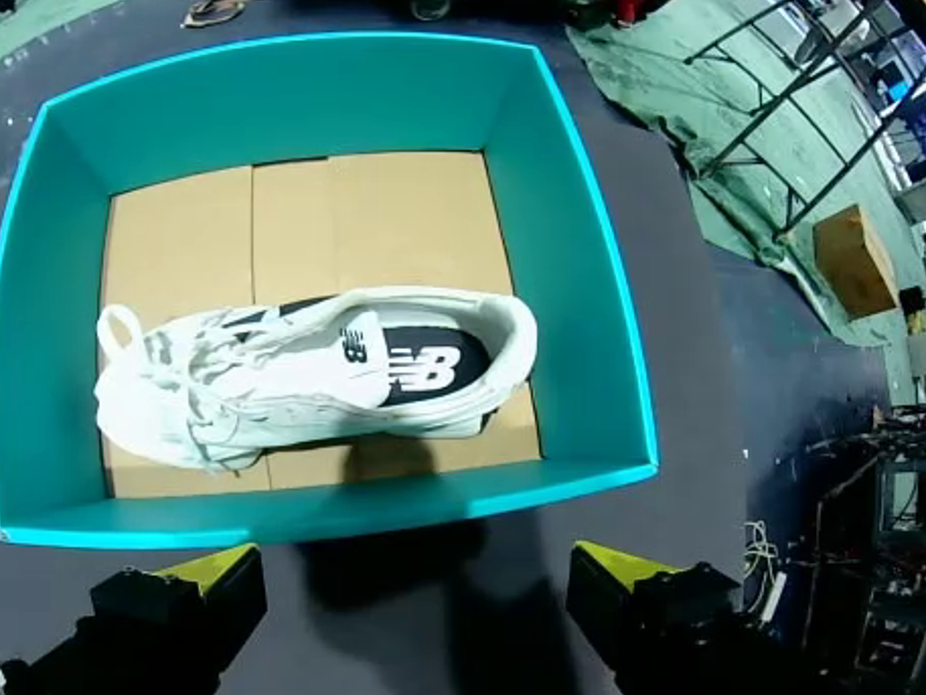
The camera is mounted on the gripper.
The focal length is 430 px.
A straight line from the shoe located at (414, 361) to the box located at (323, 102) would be 0.212 metres long.
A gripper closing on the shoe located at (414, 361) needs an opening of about 0.075 metres.
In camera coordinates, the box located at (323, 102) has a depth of 0.264 metres.
